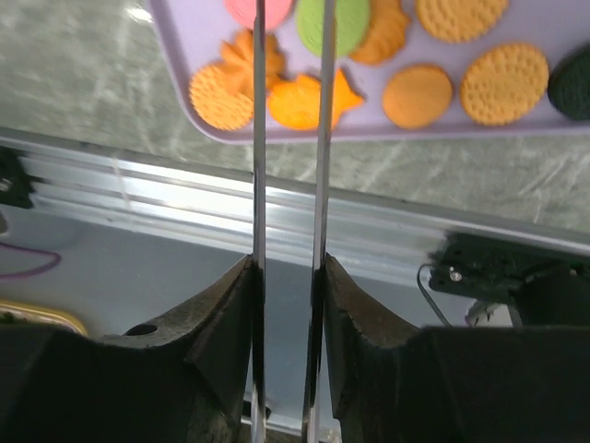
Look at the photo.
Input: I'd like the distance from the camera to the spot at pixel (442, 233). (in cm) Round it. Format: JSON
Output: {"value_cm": 31}
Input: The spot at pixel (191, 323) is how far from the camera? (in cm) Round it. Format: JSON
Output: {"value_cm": 8}
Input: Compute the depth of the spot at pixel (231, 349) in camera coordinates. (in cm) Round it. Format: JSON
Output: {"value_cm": 10}
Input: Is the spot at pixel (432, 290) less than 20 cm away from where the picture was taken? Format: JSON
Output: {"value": false}
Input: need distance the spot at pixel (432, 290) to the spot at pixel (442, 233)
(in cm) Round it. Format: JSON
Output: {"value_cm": 7}
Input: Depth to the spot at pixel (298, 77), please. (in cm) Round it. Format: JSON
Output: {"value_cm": 24}
